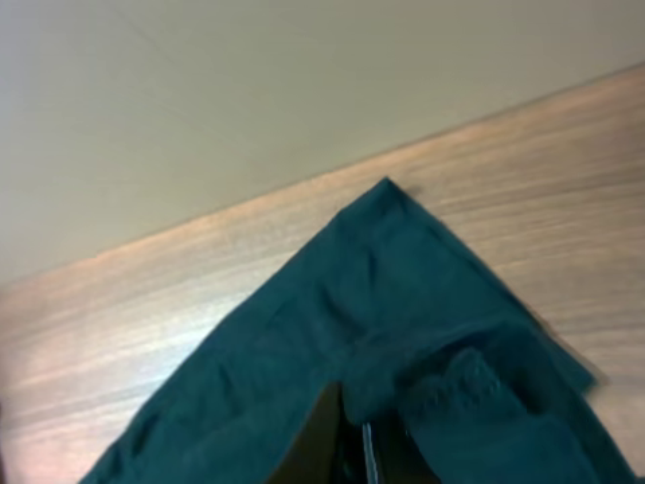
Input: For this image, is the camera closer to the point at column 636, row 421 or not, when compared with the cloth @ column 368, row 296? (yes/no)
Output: yes
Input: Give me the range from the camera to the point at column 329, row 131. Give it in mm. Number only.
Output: 465
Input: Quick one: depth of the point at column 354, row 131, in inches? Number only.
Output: 18.3
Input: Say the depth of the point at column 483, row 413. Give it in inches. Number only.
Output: 13.1
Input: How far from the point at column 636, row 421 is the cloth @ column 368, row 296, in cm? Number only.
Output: 23.4
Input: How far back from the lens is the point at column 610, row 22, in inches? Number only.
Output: 13.7
